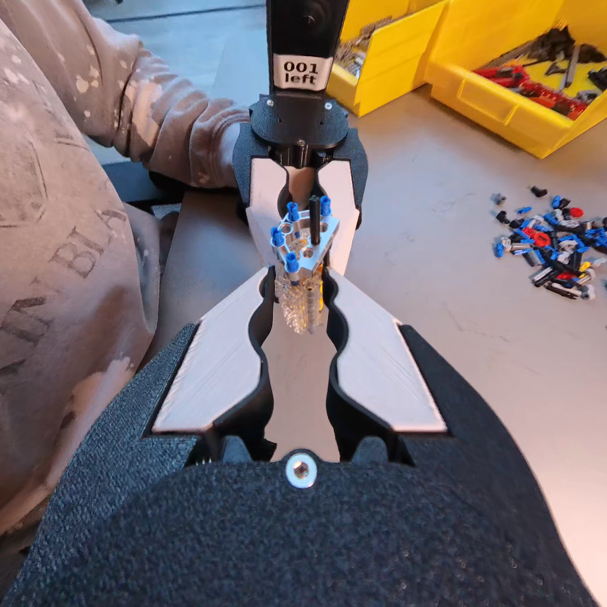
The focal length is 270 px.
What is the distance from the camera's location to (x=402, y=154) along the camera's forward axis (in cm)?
35.9

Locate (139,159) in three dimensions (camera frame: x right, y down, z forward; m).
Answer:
(-0.215, -0.188, 0.346)

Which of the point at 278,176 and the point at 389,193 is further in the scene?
the point at 389,193

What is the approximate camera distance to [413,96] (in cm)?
41.2

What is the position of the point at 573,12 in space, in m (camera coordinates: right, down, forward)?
(0.419, -0.453, 0.416)

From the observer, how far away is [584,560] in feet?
0.603

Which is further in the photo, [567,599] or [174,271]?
[174,271]

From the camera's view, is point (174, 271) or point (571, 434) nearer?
point (571, 434)

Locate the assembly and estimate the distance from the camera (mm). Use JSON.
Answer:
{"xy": [301, 300], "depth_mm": 149}

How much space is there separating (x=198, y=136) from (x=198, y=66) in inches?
86.62

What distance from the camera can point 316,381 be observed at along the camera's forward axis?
0.800 ft

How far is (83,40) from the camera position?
0.867 ft

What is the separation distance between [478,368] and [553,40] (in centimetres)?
56.6

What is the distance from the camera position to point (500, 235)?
0.295 meters

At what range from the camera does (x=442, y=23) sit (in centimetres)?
33.4

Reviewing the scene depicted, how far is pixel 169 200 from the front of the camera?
0.405 m

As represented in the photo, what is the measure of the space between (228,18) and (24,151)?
115.56 inches

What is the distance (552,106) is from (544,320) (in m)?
0.324
